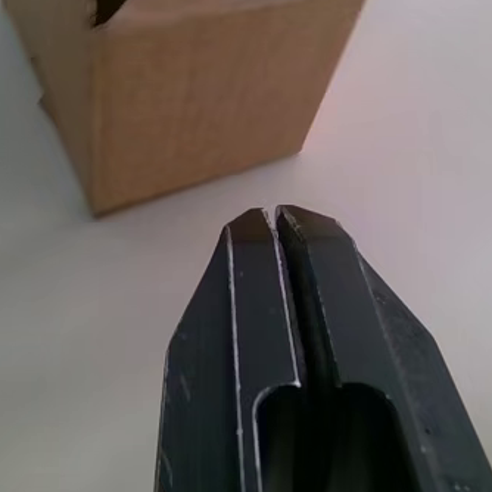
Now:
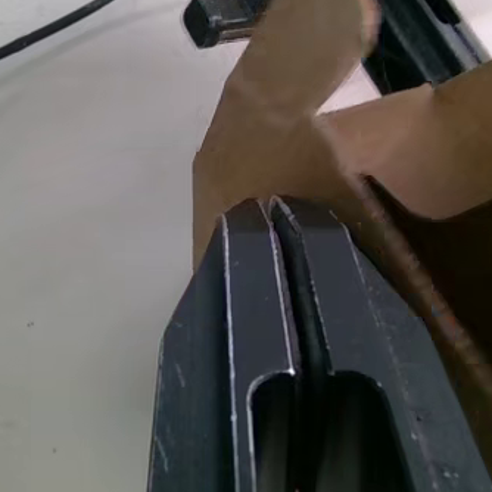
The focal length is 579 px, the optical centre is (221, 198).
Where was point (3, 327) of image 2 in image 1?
out of view
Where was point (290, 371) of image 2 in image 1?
on the gripper
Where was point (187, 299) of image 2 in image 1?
on the gripper
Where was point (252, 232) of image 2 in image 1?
on the gripper
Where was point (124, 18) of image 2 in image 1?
out of view
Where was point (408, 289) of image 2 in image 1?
on the gripper
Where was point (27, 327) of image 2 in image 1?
out of view
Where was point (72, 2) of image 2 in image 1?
out of view
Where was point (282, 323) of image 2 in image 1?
on the gripper
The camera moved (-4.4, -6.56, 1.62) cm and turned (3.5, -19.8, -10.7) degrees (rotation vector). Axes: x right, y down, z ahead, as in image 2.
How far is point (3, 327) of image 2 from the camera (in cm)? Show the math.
In image 1: out of view, so can't triangulate
Depth by eye ≈ 18.7 cm
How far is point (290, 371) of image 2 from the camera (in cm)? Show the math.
In image 1: it moves with the camera, so can't triangulate
Depth by eye ≈ 6.0 cm
